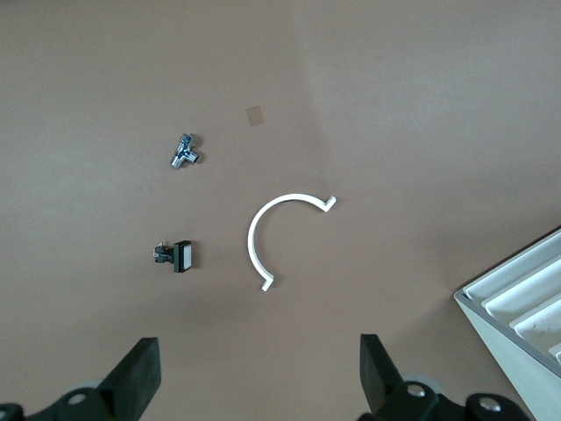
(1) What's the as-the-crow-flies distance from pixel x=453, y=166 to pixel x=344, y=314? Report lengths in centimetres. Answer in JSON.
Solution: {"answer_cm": 31}
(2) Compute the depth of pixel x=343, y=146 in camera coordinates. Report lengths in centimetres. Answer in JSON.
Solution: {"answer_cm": 56}
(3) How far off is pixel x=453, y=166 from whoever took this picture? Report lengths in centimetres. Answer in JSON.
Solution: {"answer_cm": 56}
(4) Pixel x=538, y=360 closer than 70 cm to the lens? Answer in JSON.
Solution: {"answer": true}
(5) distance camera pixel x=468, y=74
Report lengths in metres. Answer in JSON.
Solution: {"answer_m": 0.55}
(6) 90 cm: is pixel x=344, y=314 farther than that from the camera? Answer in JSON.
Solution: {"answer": false}
